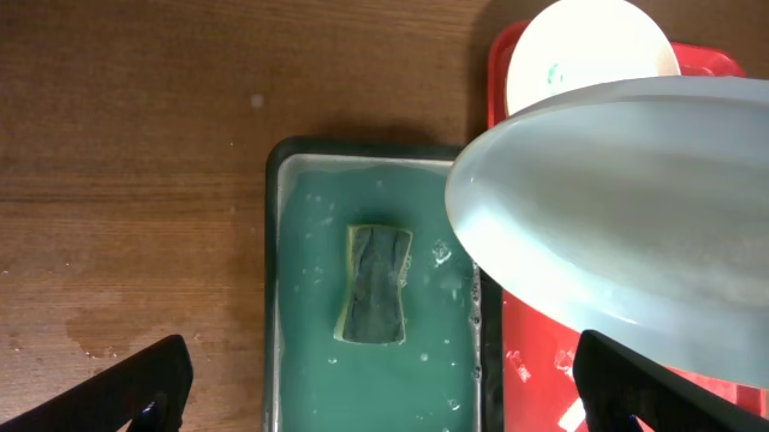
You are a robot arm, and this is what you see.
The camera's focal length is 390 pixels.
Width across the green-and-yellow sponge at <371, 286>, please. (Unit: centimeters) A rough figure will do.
About 4 centimeters.

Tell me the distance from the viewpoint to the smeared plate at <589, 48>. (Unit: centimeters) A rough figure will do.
About 39 centimeters.

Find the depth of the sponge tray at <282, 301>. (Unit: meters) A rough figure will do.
About 0.31 meters.

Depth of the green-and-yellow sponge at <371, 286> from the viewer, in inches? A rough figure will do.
About 12 inches.

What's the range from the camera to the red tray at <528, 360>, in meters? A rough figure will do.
About 0.36 meters.

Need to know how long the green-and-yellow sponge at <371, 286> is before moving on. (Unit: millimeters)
About 89 millimeters.

